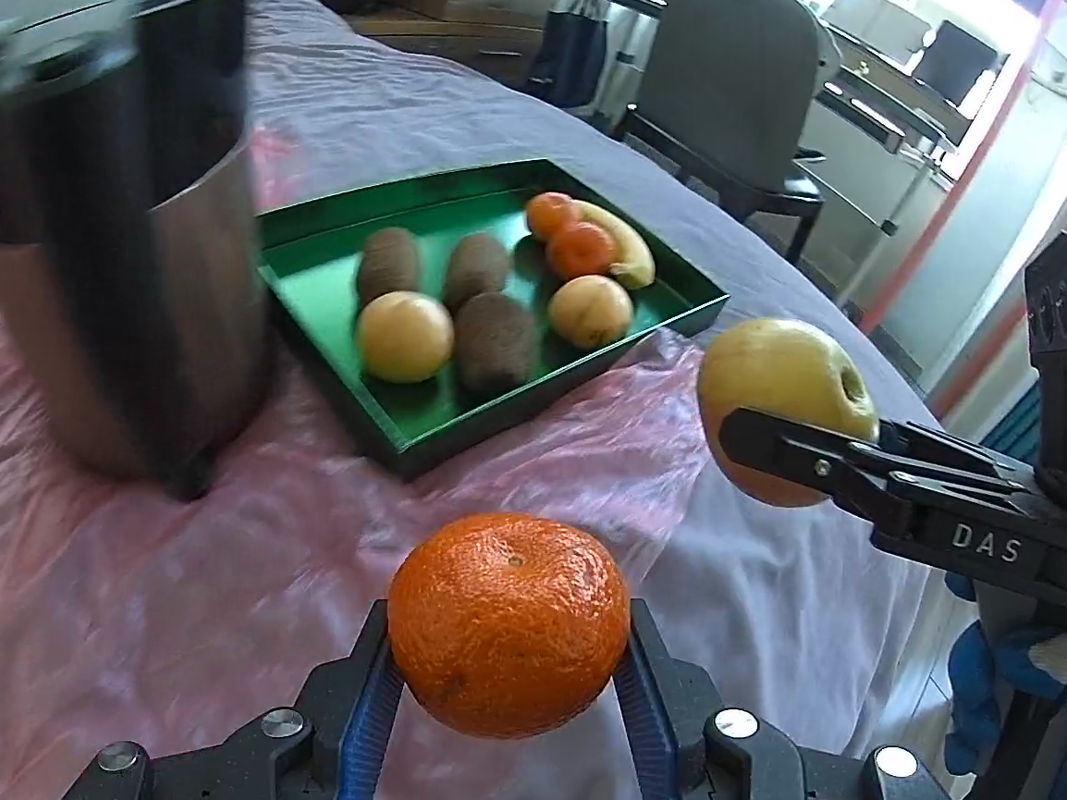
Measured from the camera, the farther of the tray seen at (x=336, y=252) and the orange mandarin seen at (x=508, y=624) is the tray.
